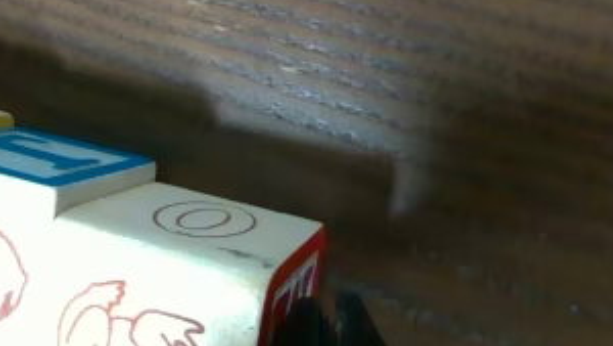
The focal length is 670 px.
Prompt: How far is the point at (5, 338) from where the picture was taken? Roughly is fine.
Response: ~9 centimetres

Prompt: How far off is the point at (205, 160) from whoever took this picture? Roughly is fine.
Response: ~11 centimetres

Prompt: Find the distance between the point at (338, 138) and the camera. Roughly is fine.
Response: ~11 centimetres

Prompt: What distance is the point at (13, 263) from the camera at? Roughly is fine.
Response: ~9 centimetres

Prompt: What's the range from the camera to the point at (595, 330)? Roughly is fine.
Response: ~10 centimetres

